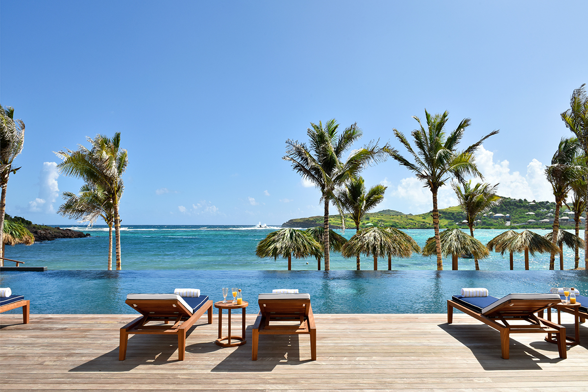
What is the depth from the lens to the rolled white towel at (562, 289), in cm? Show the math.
Edges: (557, 290), (579, 291)
True size across the line of sight: about 30.2 cm
Size in the image = sqrt((579 - 557)^2 + (291 - 290)^2) = 22 px
Focal length: about 330 px
Depth = focal length * true size / size in the image = 330 * 30.2 / 22 = 453.0 cm
